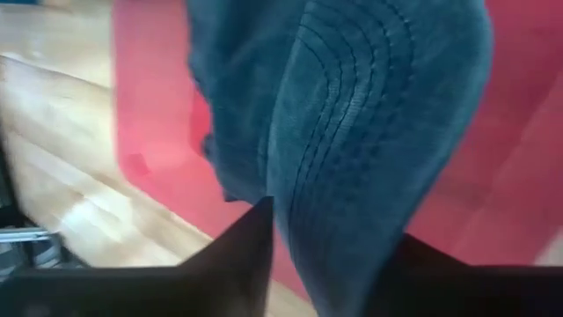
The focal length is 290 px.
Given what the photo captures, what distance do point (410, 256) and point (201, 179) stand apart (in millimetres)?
246

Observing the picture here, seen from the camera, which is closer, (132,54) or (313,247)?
(313,247)

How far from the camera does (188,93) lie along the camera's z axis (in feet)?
0.856

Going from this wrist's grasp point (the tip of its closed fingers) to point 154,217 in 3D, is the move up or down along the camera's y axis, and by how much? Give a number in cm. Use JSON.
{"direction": "down", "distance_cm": 5.3}

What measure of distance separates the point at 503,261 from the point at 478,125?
0.271ft

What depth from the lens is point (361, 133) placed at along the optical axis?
3.57 inches

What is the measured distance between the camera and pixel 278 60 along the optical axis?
0.133m

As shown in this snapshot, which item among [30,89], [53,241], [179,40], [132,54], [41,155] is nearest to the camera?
[179,40]

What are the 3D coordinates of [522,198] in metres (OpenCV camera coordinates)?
(0.132, 0.021, 0.154)

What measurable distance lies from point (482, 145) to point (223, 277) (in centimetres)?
17.0

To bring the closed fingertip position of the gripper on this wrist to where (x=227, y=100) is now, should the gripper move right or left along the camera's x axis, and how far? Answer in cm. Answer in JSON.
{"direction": "left", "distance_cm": 3.8}

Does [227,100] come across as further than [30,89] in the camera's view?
No

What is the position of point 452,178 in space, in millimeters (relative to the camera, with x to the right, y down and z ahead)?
(103, 10, 169)

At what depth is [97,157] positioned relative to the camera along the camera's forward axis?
0.389 meters

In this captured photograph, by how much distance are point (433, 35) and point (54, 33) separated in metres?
0.447

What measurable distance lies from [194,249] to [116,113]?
0.607 ft

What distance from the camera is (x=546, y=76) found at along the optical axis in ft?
0.443

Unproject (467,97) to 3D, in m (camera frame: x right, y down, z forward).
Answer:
(0.053, -0.018, 0.079)

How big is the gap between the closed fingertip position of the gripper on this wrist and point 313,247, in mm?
19

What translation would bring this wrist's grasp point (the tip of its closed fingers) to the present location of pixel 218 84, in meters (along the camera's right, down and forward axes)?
(-0.043, -0.059, 0.043)

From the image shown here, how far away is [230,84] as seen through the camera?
0.148m

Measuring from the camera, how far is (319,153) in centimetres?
9.7

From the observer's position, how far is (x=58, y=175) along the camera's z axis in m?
0.476

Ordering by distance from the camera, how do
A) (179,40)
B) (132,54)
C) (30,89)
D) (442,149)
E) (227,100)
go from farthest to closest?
1. (30,89)
2. (132,54)
3. (179,40)
4. (227,100)
5. (442,149)

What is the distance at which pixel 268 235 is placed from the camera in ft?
0.268

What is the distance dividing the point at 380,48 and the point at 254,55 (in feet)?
0.219

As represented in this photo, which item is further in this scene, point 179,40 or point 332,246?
point 179,40
